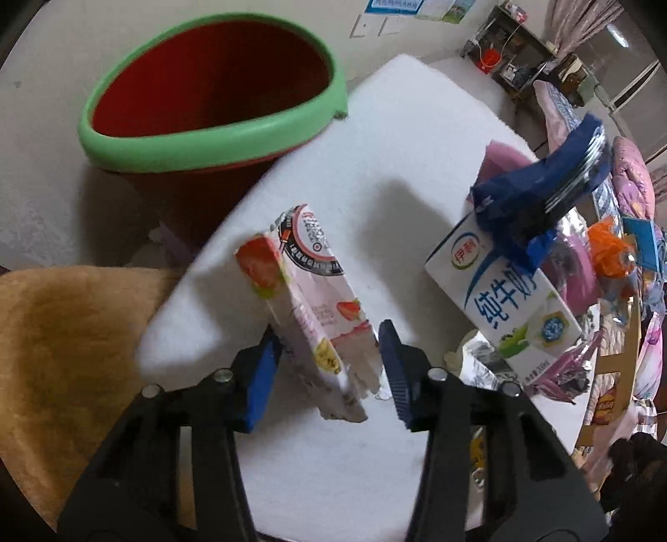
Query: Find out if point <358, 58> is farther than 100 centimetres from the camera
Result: Nope.
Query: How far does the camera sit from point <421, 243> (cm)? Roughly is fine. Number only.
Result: 18
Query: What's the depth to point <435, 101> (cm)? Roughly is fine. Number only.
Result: 25
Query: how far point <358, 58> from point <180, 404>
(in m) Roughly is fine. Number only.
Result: 0.98
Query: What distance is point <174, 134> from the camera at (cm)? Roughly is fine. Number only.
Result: 11
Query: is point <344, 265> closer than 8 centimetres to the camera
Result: Nope.
